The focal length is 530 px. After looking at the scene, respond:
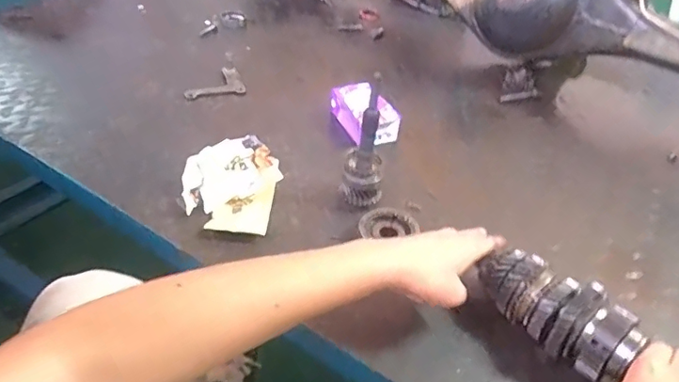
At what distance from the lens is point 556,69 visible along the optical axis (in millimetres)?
1046

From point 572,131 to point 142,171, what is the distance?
65.6cm

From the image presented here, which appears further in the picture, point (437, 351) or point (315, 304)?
point (437, 351)

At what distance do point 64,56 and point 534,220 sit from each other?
79.2 centimetres

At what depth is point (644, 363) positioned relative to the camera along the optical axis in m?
0.425

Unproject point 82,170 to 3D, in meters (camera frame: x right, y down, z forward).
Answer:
(-0.331, -0.026, 0.676)

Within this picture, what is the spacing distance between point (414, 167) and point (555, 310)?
1.026ft

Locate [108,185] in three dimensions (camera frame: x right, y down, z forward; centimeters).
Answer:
(-28.8, -0.6, 65.5)

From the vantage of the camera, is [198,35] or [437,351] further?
[198,35]

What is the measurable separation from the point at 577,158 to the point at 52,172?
0.735 meters

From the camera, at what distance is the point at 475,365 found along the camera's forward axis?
500 mm

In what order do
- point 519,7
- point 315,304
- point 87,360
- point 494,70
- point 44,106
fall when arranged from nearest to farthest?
point 87,360
point 315,304
point 44,106
point 519,7
point 494,70

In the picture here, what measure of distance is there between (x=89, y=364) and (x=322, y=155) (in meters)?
0.475

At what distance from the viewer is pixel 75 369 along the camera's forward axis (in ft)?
1.007

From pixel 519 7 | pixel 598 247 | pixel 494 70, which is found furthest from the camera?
pixel 494 70

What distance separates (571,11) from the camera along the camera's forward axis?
843 millimetres

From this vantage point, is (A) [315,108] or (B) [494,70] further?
(B) [494,70]

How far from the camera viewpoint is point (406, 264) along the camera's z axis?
453mm

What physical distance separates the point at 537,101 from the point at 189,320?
29.27 inches

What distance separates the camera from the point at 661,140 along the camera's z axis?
84.4cm

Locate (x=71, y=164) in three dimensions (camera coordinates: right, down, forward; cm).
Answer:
(-34.7, -3.5, 68.1)

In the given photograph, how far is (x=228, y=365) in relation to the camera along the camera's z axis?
858 millimetres

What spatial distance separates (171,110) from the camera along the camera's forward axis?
0.797 metres
